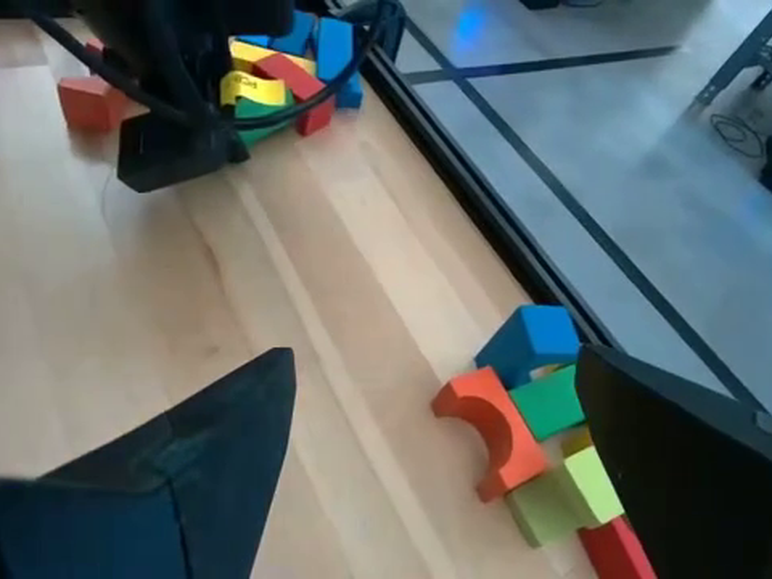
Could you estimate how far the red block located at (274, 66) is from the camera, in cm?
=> It's roughly 39.4 cm from the lens.
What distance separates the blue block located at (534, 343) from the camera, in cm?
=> Roughly 26.7 cm.
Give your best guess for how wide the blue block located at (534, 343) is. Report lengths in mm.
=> Maybe 30 mm.
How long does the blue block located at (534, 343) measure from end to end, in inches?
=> I'd say 2.4 in.
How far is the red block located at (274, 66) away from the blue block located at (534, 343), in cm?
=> Close to 28.3 cm.
